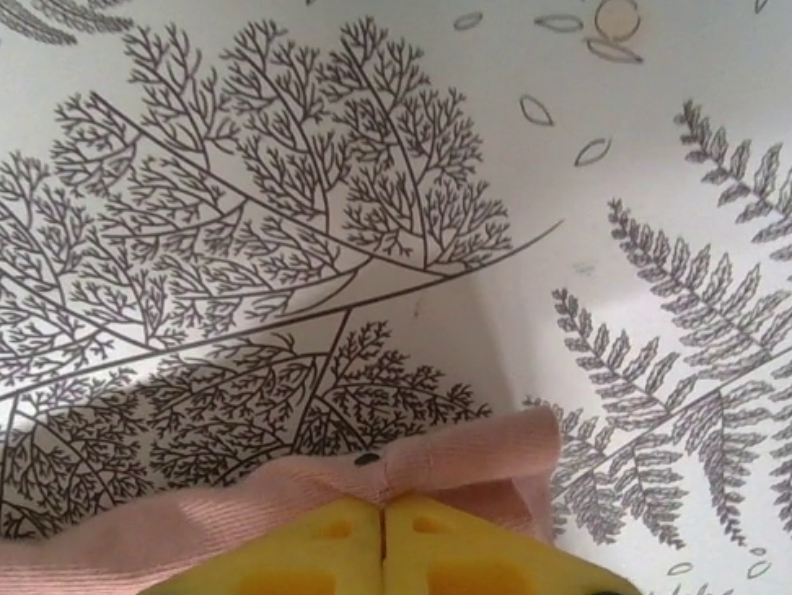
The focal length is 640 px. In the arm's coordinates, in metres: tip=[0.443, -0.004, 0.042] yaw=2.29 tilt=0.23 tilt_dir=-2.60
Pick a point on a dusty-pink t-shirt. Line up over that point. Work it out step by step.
Dusty-pink t-shirt: pixel (43, 576)
Spot straight below the gripper: (376, 478)
Gap right in the image ≈ -0.059 m
Gap up in the image ≈ -0.019 m
Image right, in the arm's axes = (cos(yaw), sin(yaw)) = (cos(2.29), sin(2.29)) = (-0.659, 0.752)
Image up, in the arm's axes = (-sin(yaw), cos(yaw)) = (-0.752, -0.659)
Move = gap right × image right + gap up × image up = -0.059 × (-0.659, 0.752) + (-0.019) × (-0.752, -0.659) = (0.053, -0.032) m
Goal = tip + move = (0.443, -0.004) + (0.053, -0.032) = (0.496, -0.036) m
Distance to move = √(0.053² + (-0.032)²) = 0.062 m
Lined up before moving (within 0.02 m)? 0.062 ≥ 0.02, so no
